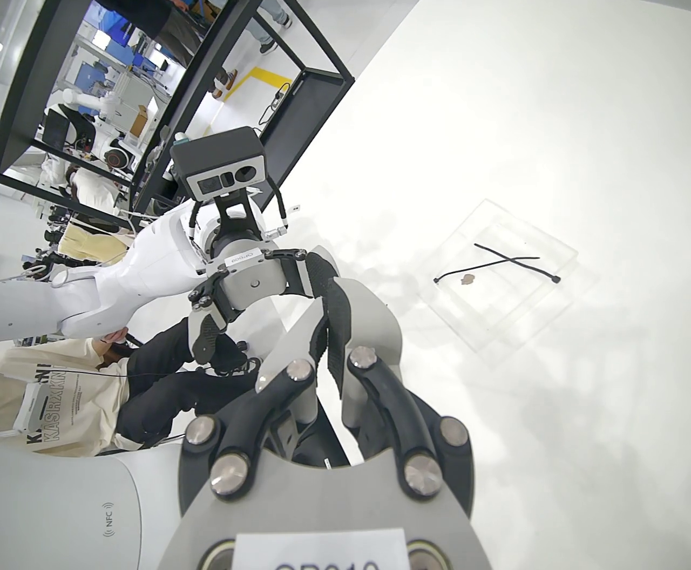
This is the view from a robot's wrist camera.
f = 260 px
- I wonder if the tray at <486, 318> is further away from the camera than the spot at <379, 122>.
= nope
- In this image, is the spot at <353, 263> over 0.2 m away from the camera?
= yep
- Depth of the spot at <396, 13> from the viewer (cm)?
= 125.1
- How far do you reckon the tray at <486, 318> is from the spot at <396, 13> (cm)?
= 167.0
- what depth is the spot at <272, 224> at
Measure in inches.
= 20.0
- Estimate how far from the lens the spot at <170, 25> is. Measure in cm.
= 163.3
